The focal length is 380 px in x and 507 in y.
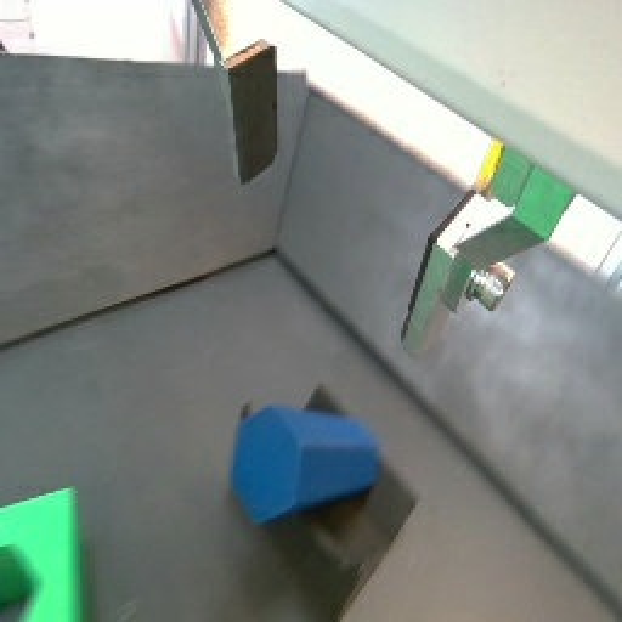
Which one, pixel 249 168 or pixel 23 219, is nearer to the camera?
pixel 249 168

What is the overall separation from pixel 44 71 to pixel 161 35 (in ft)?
2.112

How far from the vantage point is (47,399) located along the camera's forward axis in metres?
0.338

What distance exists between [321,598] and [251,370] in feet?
0.645

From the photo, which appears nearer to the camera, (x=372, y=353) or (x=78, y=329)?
(x=78, y=329)

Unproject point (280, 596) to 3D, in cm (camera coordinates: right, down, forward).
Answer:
(-1.7, 16.0, 28.5)

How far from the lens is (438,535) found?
34.8cm

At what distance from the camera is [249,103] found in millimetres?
146

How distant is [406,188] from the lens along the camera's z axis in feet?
1.709

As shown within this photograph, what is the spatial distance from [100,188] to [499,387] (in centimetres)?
47.0

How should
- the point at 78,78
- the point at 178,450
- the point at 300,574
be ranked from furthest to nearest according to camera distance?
the point at 78,78, the point at 178,450, the point at 300,574

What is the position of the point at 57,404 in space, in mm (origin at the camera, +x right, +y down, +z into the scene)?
(-220, 61, 336)

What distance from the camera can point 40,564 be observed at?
21.6cm

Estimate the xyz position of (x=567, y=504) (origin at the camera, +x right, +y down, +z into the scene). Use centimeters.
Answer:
(26.1, 14.1, 37.2)

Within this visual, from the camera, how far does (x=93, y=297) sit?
405 millimetres

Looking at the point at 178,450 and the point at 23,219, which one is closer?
the point at 178,450

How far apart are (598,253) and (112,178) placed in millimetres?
603

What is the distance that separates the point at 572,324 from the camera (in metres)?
0.412

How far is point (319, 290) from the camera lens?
528mm

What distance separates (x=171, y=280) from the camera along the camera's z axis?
462 mm

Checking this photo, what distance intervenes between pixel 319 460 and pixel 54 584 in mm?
158

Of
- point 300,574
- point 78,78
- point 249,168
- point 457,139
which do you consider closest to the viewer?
point 249,168

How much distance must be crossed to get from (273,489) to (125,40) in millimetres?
958
